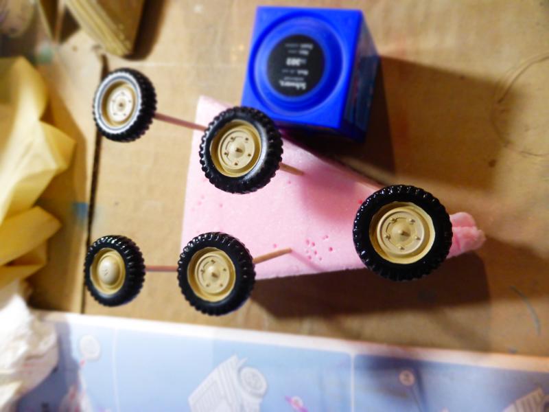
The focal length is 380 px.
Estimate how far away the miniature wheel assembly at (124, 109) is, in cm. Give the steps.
Endpoints: (124, 67), (124, 142)
Real span ≈ 2.2 cm
Span in pixels = 142 − 67 = 75 px
Distance = focal length × real span ÷ span in pixels = 380 × 2.2 ÷ 75 = 11.1 cm
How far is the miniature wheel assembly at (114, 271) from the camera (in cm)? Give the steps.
Endpoints: (114, 235), (114, 307)
Real span ≈ 2.1 cm
Span in pixels = 307 − 235 = 72 px
Distance = focal length × real span ÷ span in pixels = 380 × 2.1 ÷ 72 = 11.1 cm
